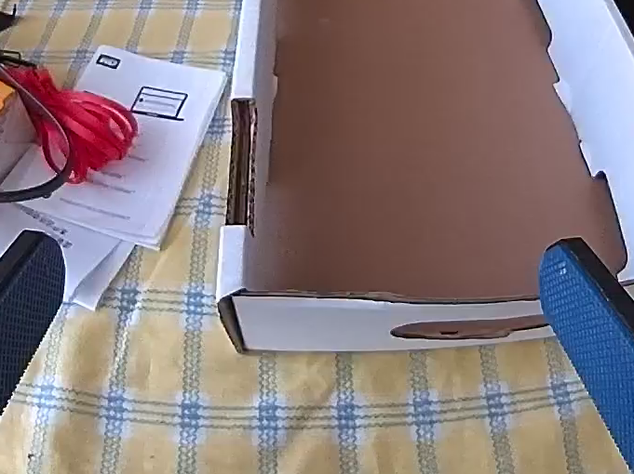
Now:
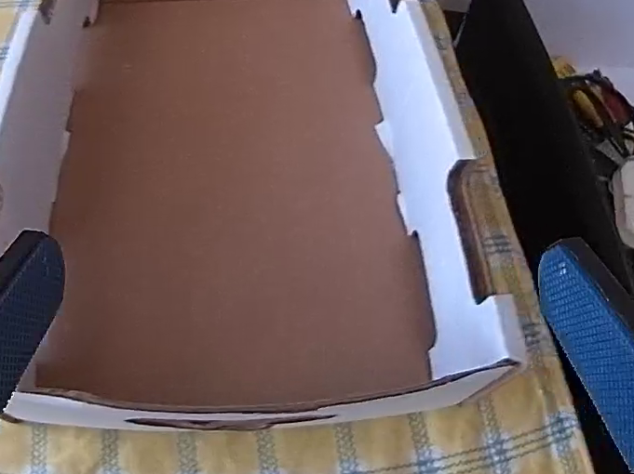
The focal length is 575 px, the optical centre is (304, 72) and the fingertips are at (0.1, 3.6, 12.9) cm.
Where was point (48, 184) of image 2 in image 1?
[267, 122]
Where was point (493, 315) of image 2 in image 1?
out of view
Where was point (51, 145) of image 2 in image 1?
[268, 86]
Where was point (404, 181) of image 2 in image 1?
[586, 131]
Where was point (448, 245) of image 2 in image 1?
out of view
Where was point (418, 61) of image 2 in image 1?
[606, 25]
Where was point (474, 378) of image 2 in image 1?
out of view
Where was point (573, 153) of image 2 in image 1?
out of view
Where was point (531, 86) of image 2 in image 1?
out of view
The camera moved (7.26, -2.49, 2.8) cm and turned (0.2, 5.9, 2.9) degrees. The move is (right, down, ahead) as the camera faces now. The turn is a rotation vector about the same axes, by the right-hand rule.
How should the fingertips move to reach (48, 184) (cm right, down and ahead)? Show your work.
In image 1: (267, 122)
Lens distortion: too large to triangulate
Depth by eye ≈ 23.8 cm
Right of the camera ≈ -11.5 cm
Down from the camera ≈ 5.1 cm
Offset = (right, down, depth) − fingertips = (-11.5, 5.1, 23.8) − (0.1, 3.6, 12.9) = (-11.6, 1.5, 10.9) cm
If I closed now, would that point be between the fingertips? no
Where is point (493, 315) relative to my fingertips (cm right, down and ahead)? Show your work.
In image 1: out of view, so can't triangulate
Depth by eye ≈ 15.9 cm
Right of the camera ≈ 5.8 cm
Down from the camera ≈ 7.5 cm
Offset = (right, down, depth) − fingertips = (5.8, 7.5, 15.9) − (0.1, 3.6, 12.9) = (5.7, 3.9, 3.0) cm
If I closed now, would that point be between the fingertips? no
